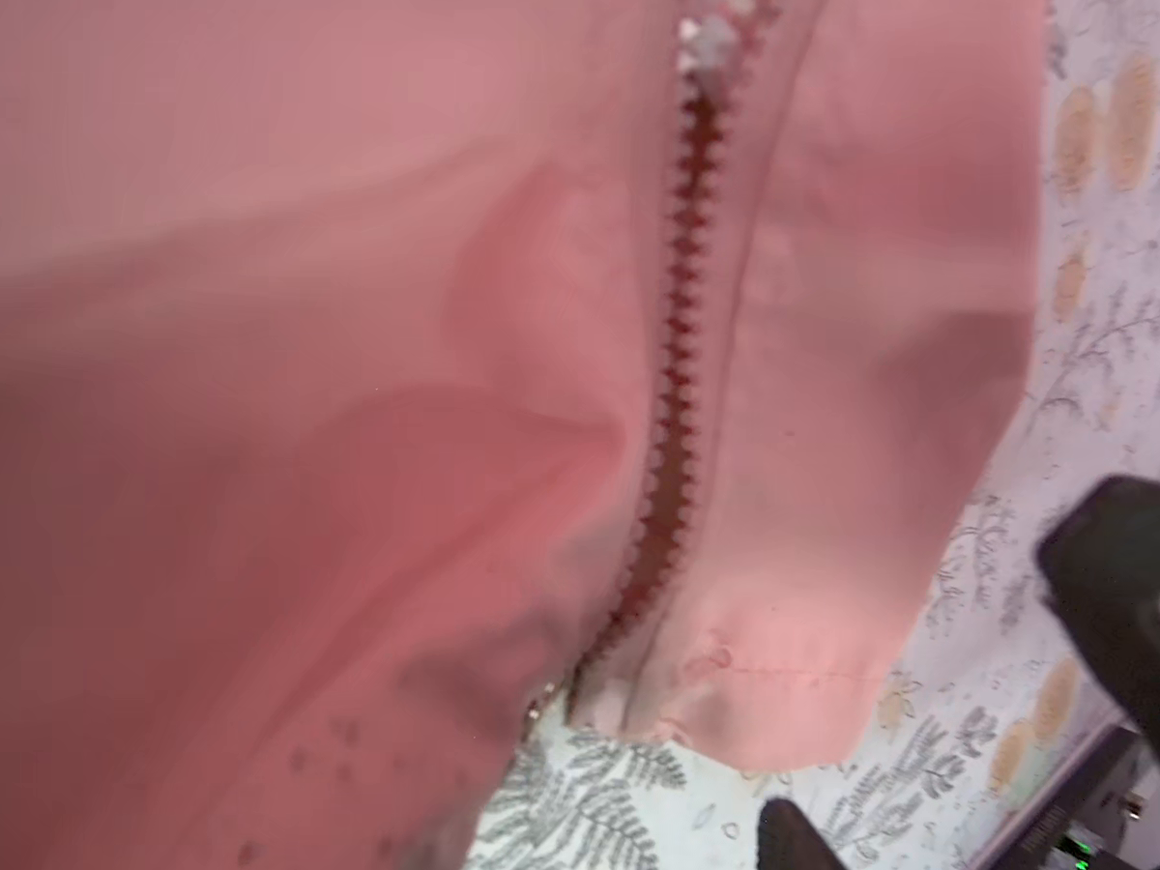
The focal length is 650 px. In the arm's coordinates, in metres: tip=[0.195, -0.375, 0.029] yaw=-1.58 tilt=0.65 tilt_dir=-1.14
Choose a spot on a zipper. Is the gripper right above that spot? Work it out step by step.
Zipper: at (684, 378)
Spot straight below the gripper: (505, 760)
Gap right in the picture ≈ 0.020 m
Gap up in the picture ≈ 0.061 m
Picture right, in the arm's axes = (cos(yaw), sin(yaw)) = (cos(-1.58), sin(-1.58)) = (-0.009, -1.000)
Picture up, in the arm's axes = (-sin(yaw), cos(yaw)) = (1.000, -0.009)
Move = gap right × picture right + gap up × picture up = 0.020 × (-0.009, -1.000) + 0.061 × (1.000, -0.009) = (0.061, -0.021) m
Target = tip + move = (0.195, -0.375) + (0.061, -0.021) = (0.256, -0.396) m
Length of the move = √(0.061² + (-0.021)²) = 0.065 m
Lined up (within 0.02 m)? 0.065 ≥ 0.02, so no
